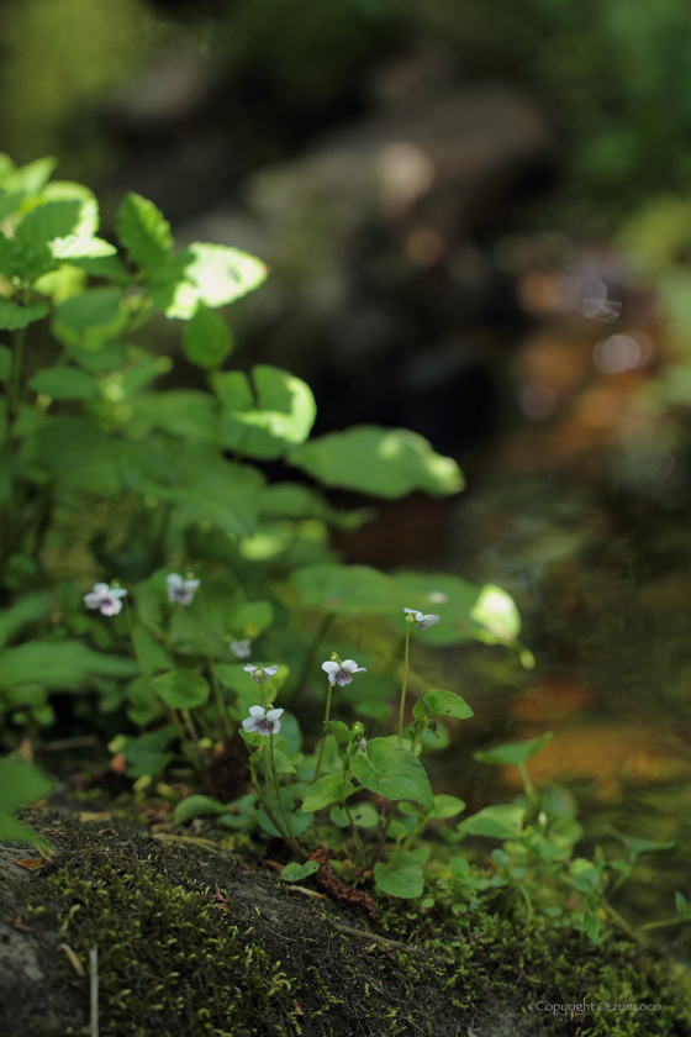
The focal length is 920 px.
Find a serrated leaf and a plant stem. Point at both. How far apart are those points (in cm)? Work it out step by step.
Serrated leaf: pixel (378, 462), depth ≈ 45.3 cm
Plant stem: pixel (214, 668), depth ≈ 33.5 cm
Offset across the image ≈ 10.4 cm
Depth offset = 45.3 - 33.5 = 11.8 cm
Straight-line distance = sqrt(offset across the image^2 + depth offset^2) = sqrt(10.4^2 + 11.8^2) = 15.7 cm
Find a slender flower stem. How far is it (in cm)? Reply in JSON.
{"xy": [148, 677], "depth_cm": 34.6}
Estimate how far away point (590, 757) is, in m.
0.497
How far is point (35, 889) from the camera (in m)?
0.267
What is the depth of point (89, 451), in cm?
38.8
